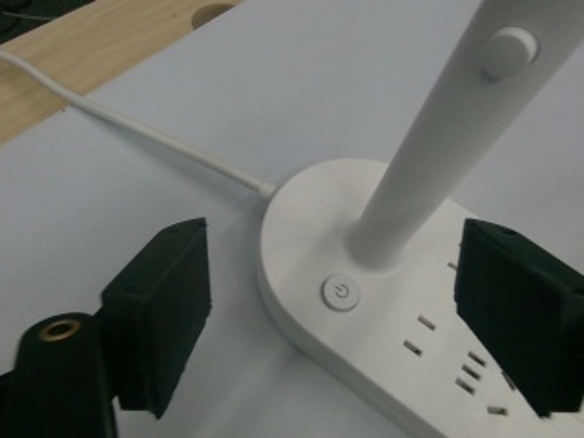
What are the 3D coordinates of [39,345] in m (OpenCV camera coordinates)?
(-0.040, 0.020, 0.063)

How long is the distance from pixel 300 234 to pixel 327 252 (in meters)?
0.015

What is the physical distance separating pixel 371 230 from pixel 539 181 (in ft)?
0.538

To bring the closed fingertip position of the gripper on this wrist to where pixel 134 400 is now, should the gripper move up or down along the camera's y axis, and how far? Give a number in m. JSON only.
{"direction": "down", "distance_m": 0.025}

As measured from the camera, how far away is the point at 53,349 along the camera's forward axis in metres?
0.062

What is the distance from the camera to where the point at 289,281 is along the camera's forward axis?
0.167m

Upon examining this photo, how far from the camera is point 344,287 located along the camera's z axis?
0.166 metres

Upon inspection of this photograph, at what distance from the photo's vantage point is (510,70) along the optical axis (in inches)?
3.18

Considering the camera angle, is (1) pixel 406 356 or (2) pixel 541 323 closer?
(2) pixel 541 323

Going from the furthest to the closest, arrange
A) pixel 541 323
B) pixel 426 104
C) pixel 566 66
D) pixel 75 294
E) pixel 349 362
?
1. pixel 566 66
2. pixel 75 294
3. pixel 349 362
4. pixel 426 104
5. pixel 541 323

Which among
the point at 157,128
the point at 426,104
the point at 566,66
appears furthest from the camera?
the point at 566,66

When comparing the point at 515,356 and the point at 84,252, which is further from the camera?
the point at 84,252

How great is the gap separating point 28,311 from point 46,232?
3.9 cm

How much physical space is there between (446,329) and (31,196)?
209mm

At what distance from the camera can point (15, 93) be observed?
257mm

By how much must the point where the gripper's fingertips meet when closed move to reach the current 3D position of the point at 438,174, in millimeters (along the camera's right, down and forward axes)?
(32, -21, 2)

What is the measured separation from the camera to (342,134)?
25.0 centimetres

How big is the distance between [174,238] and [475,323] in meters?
0.074

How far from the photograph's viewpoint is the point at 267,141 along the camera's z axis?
0.240 meters

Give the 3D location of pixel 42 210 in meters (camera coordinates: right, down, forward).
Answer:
(-0.125, -0.004, 0.200)

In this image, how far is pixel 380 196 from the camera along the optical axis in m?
0.141

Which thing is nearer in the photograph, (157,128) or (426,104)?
(426,104)

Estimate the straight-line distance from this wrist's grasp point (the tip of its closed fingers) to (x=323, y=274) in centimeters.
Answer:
5.8

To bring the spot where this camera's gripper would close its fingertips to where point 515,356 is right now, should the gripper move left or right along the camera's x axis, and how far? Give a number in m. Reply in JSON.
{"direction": "right", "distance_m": 0.035}

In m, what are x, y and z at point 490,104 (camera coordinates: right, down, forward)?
(0.046, -0.027, 0.091)

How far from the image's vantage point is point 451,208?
196 mm

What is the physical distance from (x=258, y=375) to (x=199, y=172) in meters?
0.112
